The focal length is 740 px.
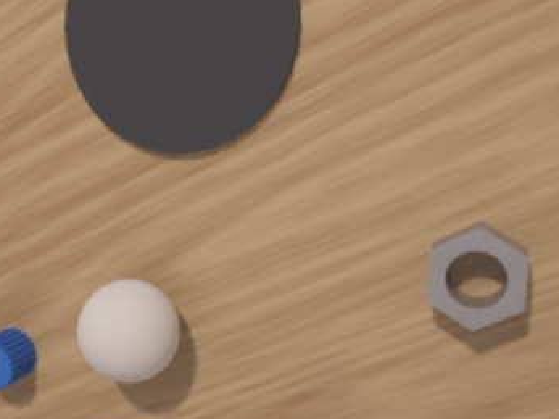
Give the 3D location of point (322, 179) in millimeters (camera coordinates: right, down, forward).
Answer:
(17, -12, 293)

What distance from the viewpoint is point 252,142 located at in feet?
0.981

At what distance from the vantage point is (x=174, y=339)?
29.6cm

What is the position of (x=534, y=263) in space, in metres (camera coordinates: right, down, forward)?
(0.090, 0.019, 0.276)

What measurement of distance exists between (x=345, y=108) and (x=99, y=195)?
0.115 meters

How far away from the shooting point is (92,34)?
1.012 feet

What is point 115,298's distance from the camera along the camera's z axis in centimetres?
28.8

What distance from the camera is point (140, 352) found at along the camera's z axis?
28.4 centimetres

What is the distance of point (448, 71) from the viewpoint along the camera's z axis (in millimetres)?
275

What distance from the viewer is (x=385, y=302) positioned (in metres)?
0.292

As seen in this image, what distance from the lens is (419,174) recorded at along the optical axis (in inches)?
11.13
